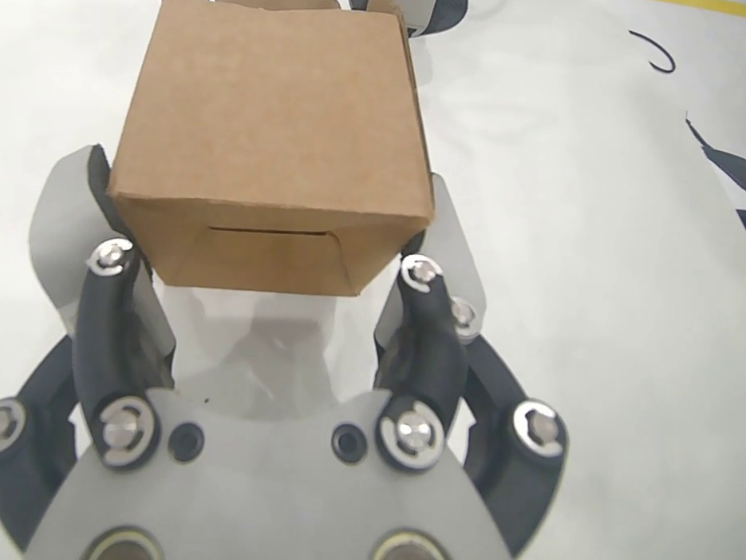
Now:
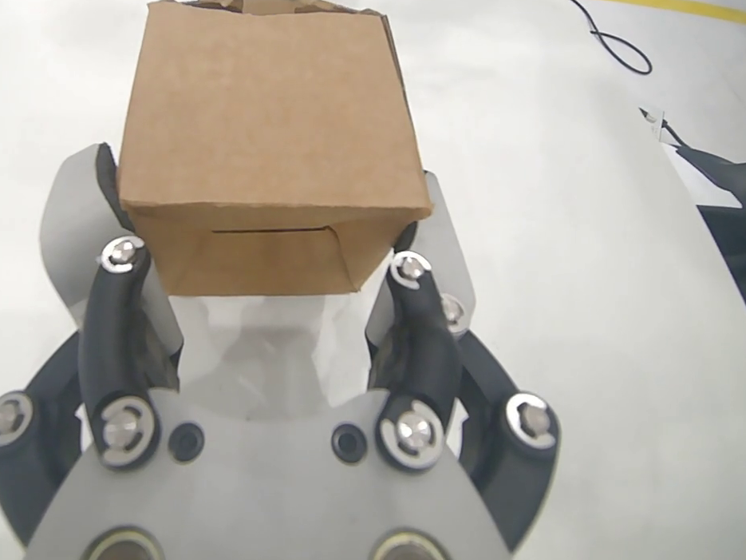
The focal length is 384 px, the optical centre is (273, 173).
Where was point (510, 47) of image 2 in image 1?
[547, 44]
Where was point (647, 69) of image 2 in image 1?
[670, 68]
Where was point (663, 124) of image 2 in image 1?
[687, 124]
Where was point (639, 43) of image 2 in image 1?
[662, 40]
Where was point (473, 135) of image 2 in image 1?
[512, 135]
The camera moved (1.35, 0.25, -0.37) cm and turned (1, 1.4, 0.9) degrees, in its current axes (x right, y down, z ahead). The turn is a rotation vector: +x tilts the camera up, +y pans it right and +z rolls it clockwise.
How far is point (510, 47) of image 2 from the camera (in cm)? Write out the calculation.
Match in image 1: (547, 44)
Lens distortion: too large to triangulate
Depth by eye: about 26.9 cm
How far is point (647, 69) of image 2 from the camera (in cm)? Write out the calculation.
Match in image 1: (670, 68)
Lens distortion: too large to triangulate
Depth by eye: about 118.0 cm
